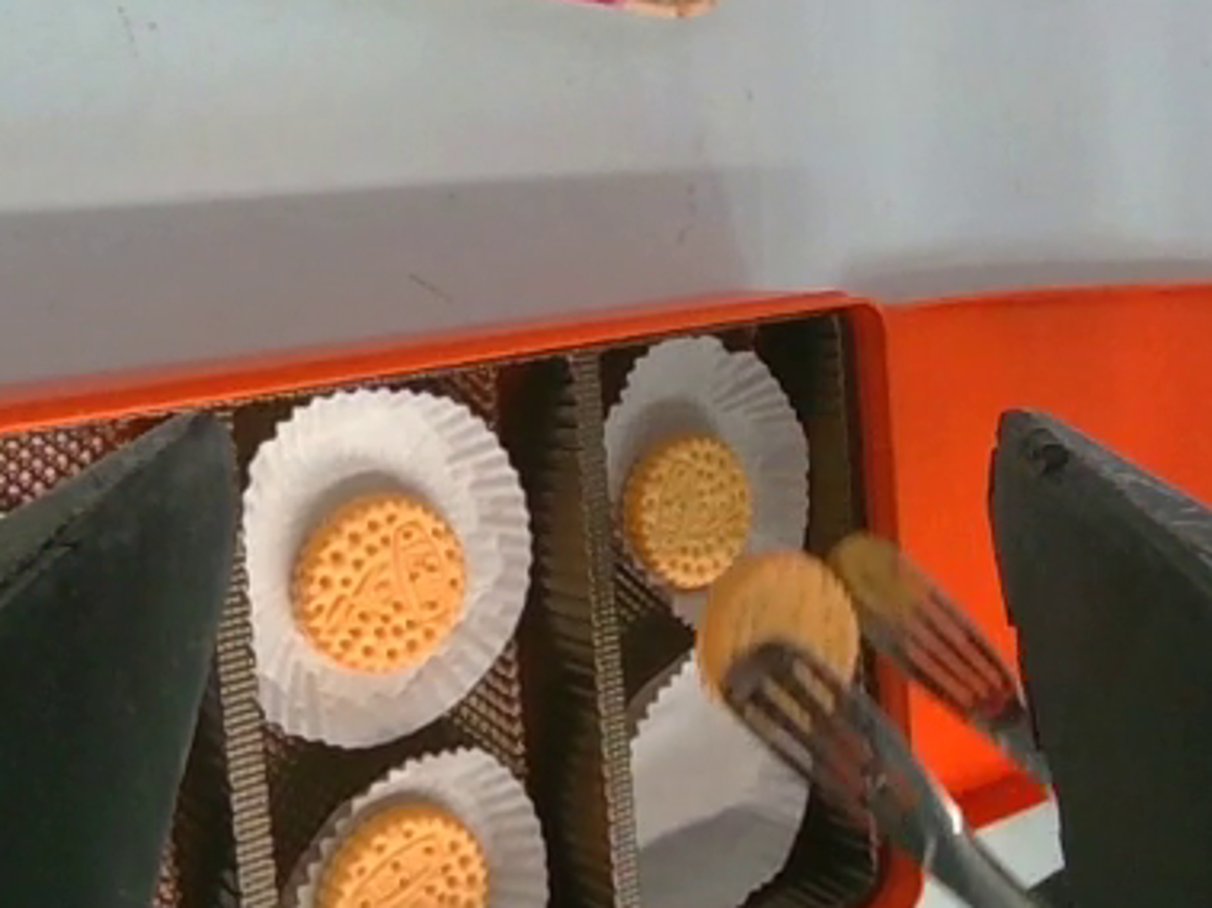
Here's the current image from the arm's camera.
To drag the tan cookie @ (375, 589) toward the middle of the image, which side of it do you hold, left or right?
right
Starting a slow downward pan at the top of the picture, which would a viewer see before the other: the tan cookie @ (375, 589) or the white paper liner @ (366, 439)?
the white paper liner
